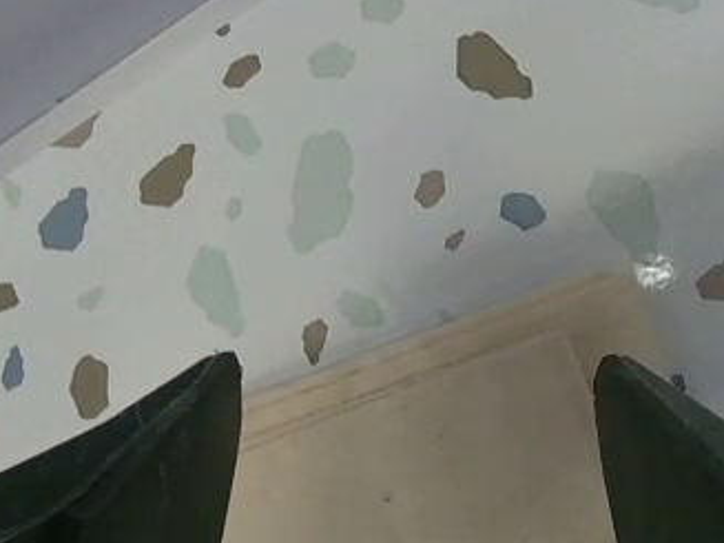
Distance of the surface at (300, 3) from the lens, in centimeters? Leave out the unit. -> 20.1
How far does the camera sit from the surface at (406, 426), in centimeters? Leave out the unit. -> 19.3
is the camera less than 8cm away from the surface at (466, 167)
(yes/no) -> no
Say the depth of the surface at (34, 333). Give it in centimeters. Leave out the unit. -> 23.1
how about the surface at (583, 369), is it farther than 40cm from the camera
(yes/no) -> no
